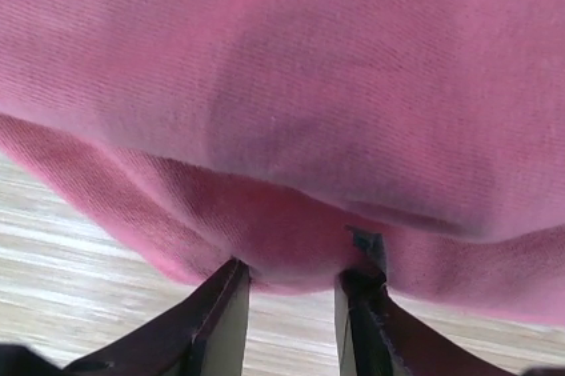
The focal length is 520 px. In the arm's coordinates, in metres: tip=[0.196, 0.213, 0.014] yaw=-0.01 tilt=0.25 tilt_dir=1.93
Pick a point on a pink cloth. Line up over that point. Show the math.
Pink cloth: pixel (476, 78)
Where the gripper would land: (289, 274)
Offset right in the picture ≈ 0.035 m
Offset up in the picture ≈ 0.068 m
Picture right, in the arm's axes = (cos(yaw), sin(yaw)) = (cos(-0.01), sin(-0.01)) = (1.000, -0.010)
Picture up, in the arm's axes = (-sin(yaw), cos(yaw)) = (0.010, 1.000)
Move = offset right * picture right + offset up * picture up = 0.035 * (1.000, -0.010) + 0.068 * (0.010, 1.000) = (0.036, 0.068) m
Goal = tip + move = (0.196, 0.213) + (0.036, 0.068) = (0.232, 0.281) m
Length of the move = sqrt(0.036^2 + 0.068^2) = 0.077 m
Already lined up (within 0.02 m)? 0.077 >= 0.02, so no
